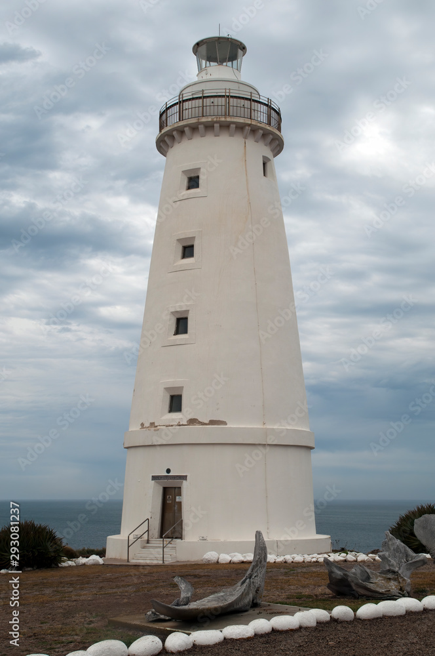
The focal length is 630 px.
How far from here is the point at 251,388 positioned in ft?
73.2

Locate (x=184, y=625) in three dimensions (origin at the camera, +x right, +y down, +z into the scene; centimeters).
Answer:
(-45, 405, 864)

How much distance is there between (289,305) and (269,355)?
2.54 meters

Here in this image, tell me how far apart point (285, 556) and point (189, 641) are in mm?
12960

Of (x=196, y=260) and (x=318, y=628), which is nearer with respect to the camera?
(x=318, y=628)

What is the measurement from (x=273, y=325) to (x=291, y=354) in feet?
4.52

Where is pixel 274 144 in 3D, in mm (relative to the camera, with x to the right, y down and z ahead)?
(2379, -7600, 26297)

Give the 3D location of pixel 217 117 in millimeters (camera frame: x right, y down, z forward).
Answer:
(13, -8234, 24844)

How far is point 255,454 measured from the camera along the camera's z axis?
2153 cm

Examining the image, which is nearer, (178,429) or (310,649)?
(310,649)

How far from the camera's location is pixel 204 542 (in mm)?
20125

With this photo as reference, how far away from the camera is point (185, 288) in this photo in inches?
930

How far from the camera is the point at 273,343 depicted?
23.3 metres

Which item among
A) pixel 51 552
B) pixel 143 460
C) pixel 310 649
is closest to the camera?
pixel 310 649

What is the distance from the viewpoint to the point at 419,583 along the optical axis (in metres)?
12.7

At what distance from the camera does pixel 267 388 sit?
2256 cm

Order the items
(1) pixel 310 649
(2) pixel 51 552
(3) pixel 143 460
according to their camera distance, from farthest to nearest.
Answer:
(3) pixel 143 460, (2) pixel 51 552, (1) pixel 310 649

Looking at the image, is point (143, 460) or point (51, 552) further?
point (143, 460)

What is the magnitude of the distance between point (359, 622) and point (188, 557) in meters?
12.0

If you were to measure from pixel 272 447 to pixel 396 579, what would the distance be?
11.3 metres

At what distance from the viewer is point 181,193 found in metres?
25.1

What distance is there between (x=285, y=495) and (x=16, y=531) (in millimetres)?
9070

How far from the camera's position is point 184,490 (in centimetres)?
2133
